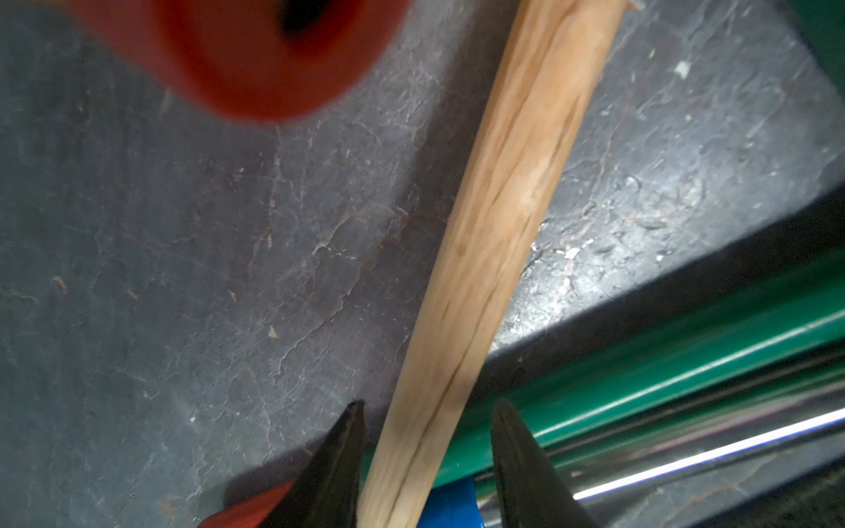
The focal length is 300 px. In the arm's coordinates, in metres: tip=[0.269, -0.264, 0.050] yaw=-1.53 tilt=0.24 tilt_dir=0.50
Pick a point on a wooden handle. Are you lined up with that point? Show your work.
Wooden handle: at (561, 34)
Where the gripper would land: (426, 417)
Gap right in the picture ≈ 0.033 m
Gap up in the picture ≈ 0.104 m
Picture right, in the arm's axes = (cos(yaw), sin(yaw)) = (cos(-1.53), sin(-1.53)) = (0.041, -0.999)
Picture up, in the arm's axes = (-sin(yaw), cos(yaw)) = (0.999, 0.041)
Move = gap right × picture right + gap up × picture up = 0.033 × (0.041, -0.999) + 0.104 × (0.999, 0.041) = (0.105, -0.029) m
New position = tip + move = (0.269, -0.264) + (0.105, -0.029) = (0.374, -0.293) m
Length of the move = √(0.105² + (-0.029)²) = 0.109 m
Lined up (within 0.02 m)? 0.109 ≥ 0.02, so no
